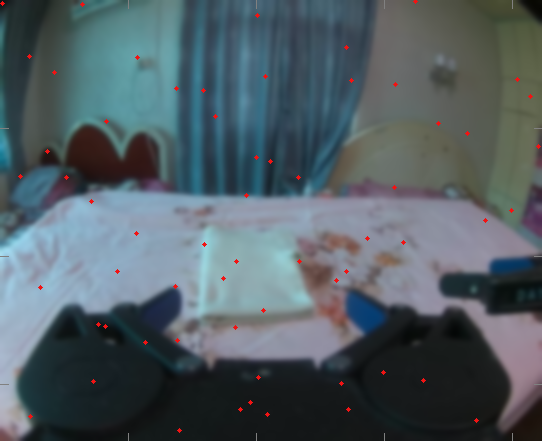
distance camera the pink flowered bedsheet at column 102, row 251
50.5 centimetres
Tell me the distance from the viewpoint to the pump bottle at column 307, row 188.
182.5 centimetres
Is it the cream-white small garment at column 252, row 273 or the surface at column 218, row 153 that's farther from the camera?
the surface at column 218, row 153
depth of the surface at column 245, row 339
33.8 centimetres
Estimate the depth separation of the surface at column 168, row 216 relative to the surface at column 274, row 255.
18.7 centimetres
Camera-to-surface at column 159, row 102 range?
164.3 centimetres
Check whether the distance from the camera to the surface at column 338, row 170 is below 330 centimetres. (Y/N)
Y
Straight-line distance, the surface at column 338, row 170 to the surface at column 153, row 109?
153.6 centimetres
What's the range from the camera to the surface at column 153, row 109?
166.2 centimetres
